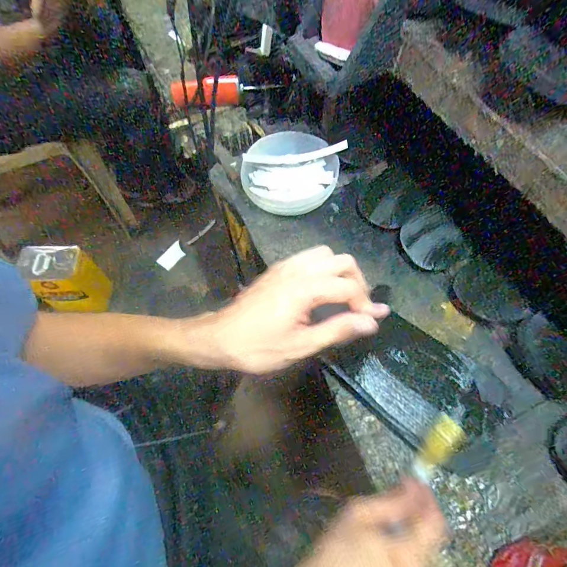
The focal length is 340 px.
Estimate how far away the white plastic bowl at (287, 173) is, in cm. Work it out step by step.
Opposite edges: (240, 173), (339, 173)
Actual size ≈ 16.0 cm
Apparent size = 339 − 240 = 99 px
Depth = focal length × actual size / apparent size = 340 × 16.0 / 99 = 54.9 cm
